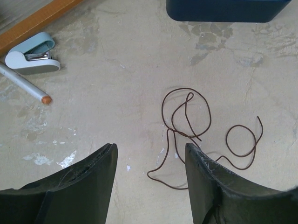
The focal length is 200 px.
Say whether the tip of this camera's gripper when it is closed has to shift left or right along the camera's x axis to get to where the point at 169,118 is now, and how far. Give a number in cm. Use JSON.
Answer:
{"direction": "right", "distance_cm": 2.9}

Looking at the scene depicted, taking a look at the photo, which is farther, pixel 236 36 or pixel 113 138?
pixel 236 36

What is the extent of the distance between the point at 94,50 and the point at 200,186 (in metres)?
0.28

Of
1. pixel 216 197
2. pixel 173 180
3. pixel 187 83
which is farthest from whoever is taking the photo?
pixel 187 83

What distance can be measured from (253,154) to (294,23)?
0.23 m

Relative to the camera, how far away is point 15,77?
0.969 feet

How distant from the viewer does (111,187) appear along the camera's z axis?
130mm

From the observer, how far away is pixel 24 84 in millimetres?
294

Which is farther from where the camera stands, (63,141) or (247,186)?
(63,141)

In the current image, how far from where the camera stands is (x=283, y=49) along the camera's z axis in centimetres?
31.4

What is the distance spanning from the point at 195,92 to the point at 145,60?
9.2 centimetres

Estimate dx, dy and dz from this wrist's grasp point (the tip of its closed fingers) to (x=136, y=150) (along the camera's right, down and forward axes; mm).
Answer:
(-19, 29, 143)

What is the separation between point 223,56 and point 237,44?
3.4cm

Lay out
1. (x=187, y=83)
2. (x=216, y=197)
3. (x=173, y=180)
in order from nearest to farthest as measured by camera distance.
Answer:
(x=216, y=197) → (x=173, y=180) → (x=187, y=83)

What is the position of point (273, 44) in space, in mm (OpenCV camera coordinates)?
(204, -111, 315)

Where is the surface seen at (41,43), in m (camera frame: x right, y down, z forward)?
(-0.152, -0.097, 0.292)

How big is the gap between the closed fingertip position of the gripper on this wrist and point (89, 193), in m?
0.07

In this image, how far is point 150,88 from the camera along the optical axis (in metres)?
0.30

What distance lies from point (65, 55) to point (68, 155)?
0.15 m

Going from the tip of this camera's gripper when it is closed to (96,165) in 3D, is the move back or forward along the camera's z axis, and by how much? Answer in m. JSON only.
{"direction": "back", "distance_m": 0.049}

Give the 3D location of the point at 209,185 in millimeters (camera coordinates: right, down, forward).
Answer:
(24, 29, 78)

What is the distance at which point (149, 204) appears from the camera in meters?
0.28

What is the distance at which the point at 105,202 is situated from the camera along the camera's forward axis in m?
0.12

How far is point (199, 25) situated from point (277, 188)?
0.28 metres

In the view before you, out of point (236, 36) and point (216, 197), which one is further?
point (236, 36)

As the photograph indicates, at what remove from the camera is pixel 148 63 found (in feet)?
1.02

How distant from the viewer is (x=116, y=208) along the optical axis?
0.28 m
